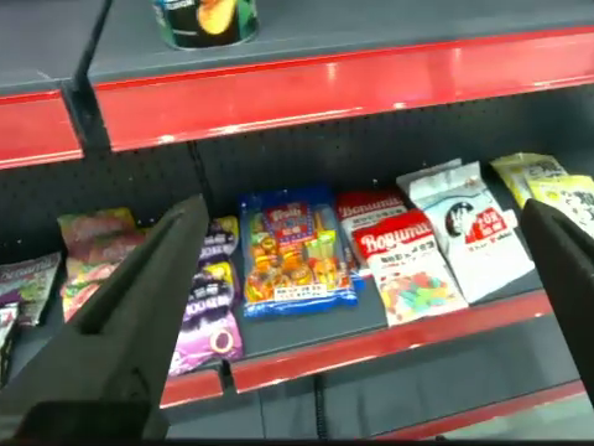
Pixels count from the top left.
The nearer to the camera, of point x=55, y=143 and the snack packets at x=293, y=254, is point x=55, y=143.
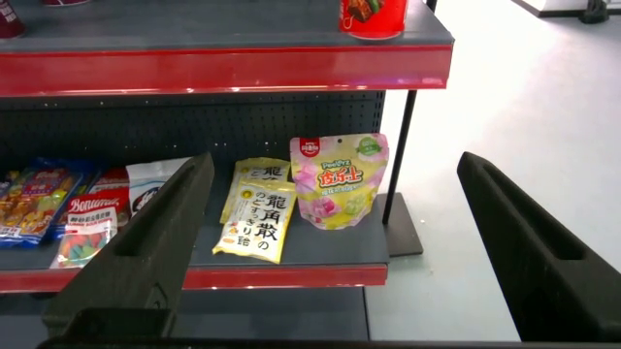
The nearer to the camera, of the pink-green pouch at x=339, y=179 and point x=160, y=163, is the pink-green pouch at x=339, y=179.
